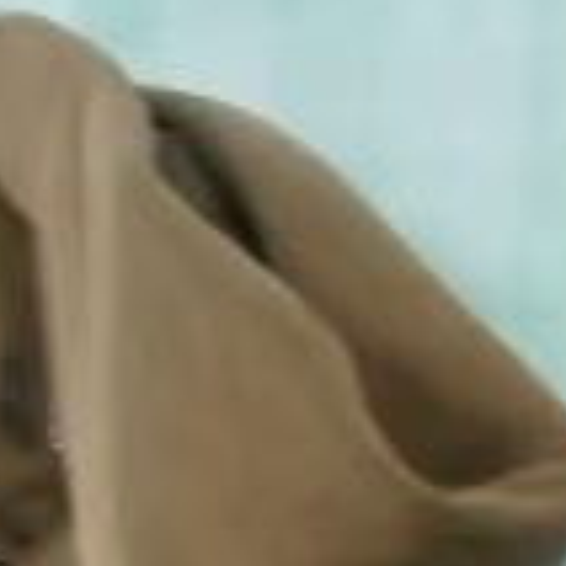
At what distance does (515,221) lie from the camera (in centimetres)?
29.5

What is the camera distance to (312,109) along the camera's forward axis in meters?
0.333

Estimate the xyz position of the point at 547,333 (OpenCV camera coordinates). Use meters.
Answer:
(0.062, 0.012, 0.291)

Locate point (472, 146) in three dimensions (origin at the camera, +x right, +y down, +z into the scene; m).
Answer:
(0.045, -0.032, 0.302)

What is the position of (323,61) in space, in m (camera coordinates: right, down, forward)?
(0.010, -0.057, 0.330)

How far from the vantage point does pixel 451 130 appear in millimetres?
305

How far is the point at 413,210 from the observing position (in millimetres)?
314

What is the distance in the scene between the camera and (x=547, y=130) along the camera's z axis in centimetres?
28.8

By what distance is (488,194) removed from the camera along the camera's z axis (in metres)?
0.300

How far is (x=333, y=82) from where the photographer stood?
32.8 centimetres

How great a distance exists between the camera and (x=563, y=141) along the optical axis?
0.938 ft

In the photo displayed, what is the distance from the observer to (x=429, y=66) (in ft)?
1.010
